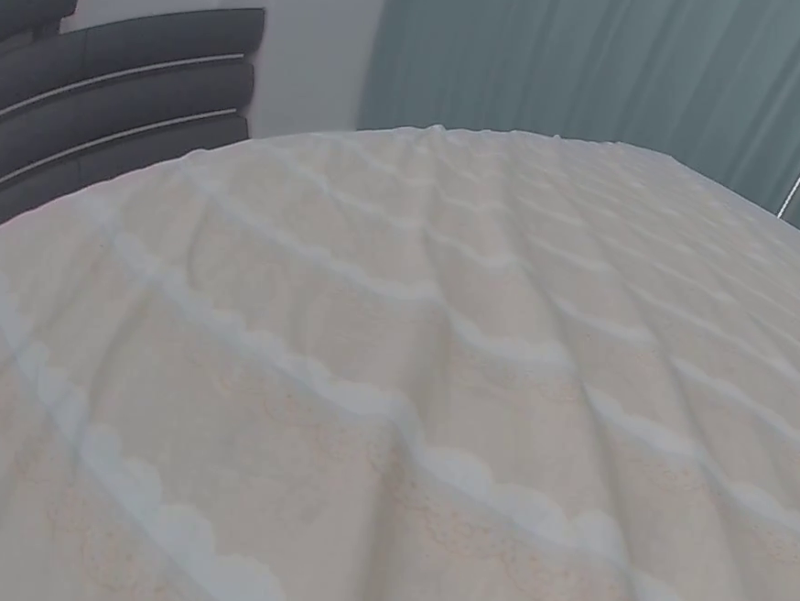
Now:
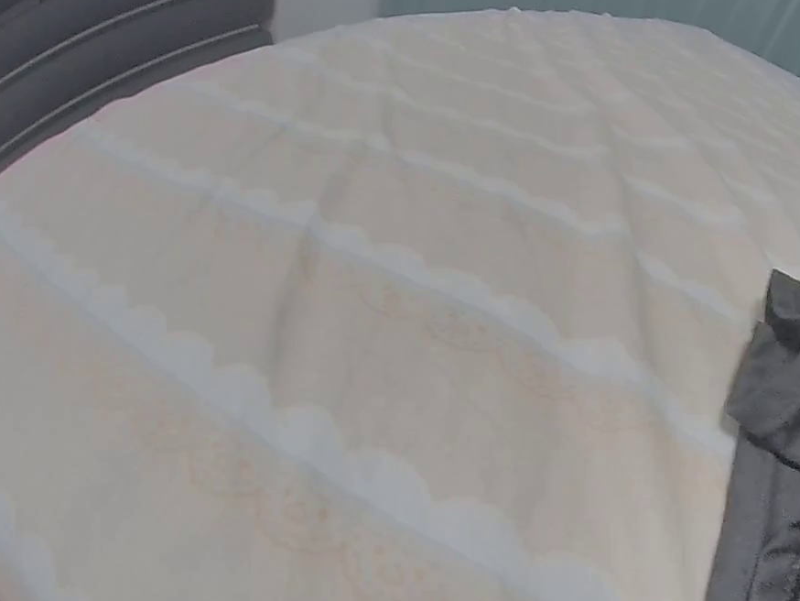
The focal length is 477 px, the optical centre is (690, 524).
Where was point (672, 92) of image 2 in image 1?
[588, 243]
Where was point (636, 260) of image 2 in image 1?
out of view
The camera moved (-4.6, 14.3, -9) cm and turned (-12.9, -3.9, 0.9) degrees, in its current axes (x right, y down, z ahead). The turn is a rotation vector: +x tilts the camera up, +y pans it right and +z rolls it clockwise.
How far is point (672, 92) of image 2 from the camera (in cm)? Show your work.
Match in image 1: (588, 243)
Lens distortion: too large to triangulate
Depth by eye ≈ 37.9 cm
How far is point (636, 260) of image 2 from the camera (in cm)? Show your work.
Match in image 1: out of view, so can't triangulate
Depth by eye ≈ 19.5 cm
